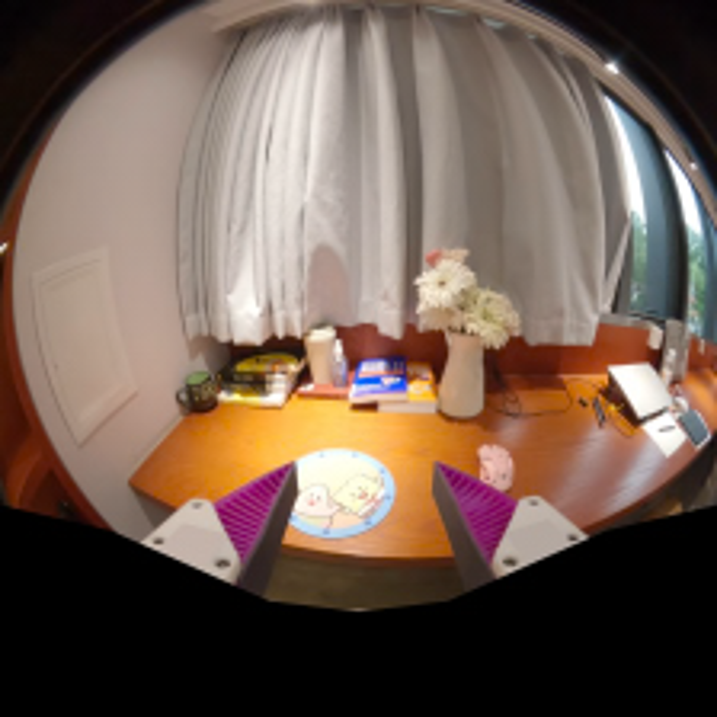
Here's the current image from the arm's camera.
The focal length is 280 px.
Please report the distance between the lens and the point at x=126, y=420.
Answer:
It's roughly 18.4 inches from the lens.
Please report the distance between the lens and the point at x=222, y=468.
Answer:
It's roughly 20.3 inches from the lens.
Please report the distance between the lens and the point at x=148, y=219.
Answer:
It's roughly 18.9 inches from the lens.
Please report the distance between the lens and the point at x=216, y=273.
Answer:
It's roughly 24.4 inches from the lens.
